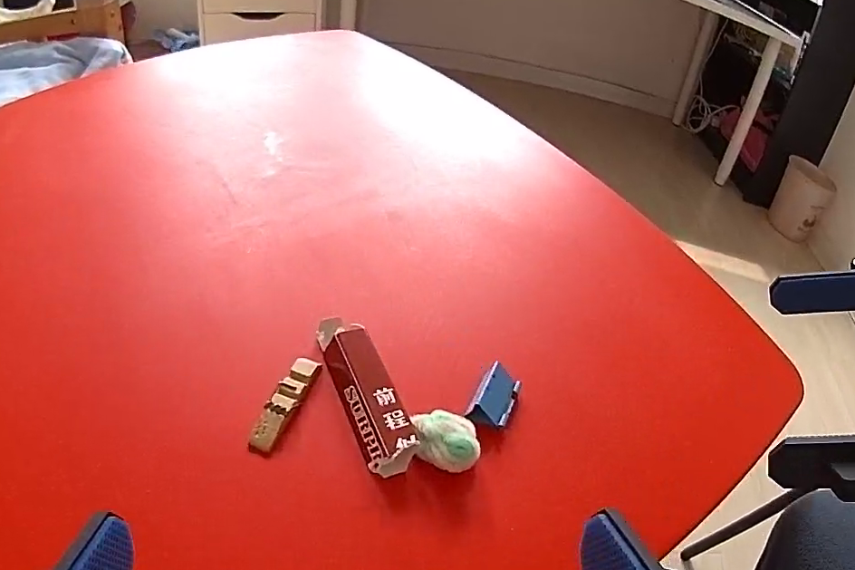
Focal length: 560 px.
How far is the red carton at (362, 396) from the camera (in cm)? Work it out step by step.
Real size ≈ 2.6 cm
Edges: (342, 405), (392, 383)
Apparent size = √((392 - 342)² + (405 - 383)²) = 55 px
Distance from the camera = focal length · real size / apparent size = 560 · 2.6 / 55 = 26.5 cm
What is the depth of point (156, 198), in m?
0.39
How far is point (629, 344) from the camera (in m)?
0.32
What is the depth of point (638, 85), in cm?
175.5
